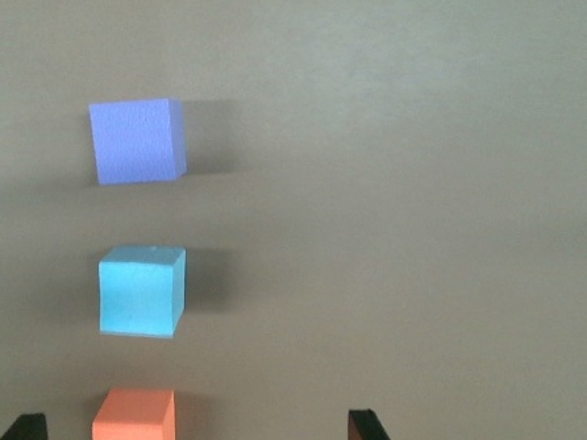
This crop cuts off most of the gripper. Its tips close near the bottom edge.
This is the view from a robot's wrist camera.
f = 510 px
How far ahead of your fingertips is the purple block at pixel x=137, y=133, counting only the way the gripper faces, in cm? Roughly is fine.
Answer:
I'd say 22 centimetres.
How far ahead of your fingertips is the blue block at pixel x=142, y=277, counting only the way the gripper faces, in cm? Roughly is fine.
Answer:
I'd say 24 centimetres.
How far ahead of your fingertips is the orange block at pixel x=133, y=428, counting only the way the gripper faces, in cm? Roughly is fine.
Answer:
I'd say 26 centimetres.
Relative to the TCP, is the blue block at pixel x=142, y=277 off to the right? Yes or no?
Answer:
no
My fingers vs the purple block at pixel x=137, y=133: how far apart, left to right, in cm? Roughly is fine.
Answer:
6 centimetres to the left, roughly.
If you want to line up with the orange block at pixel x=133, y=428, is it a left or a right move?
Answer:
Going by the photo, left.
